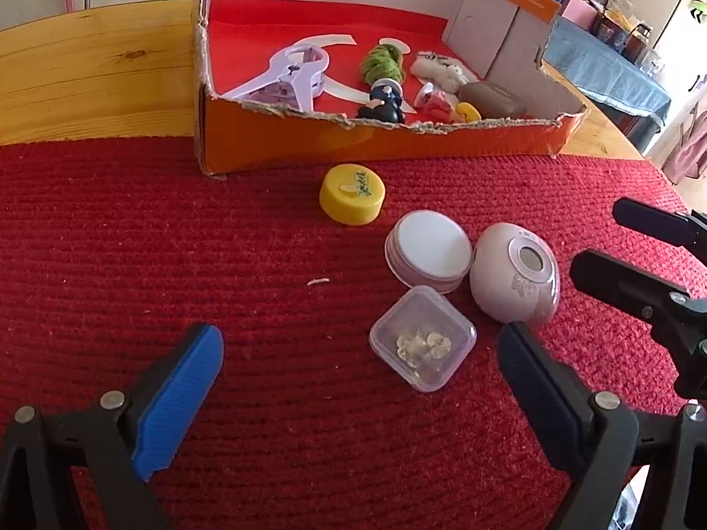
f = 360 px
[request] narrower than 49 millimetres, the yellow lid located at (353, 190)? (yes/no)
[reply] yes
[request] Report the depth value at the yellow lid located at (353, 190). A rough figure will do.
[reply] 163 millimetres
[request] Estimate the true distance between the yellow lid located at (353, 190) and the orange cardboard box located at (500, 23). A rough figure will do.
[reply] 269 millimetres
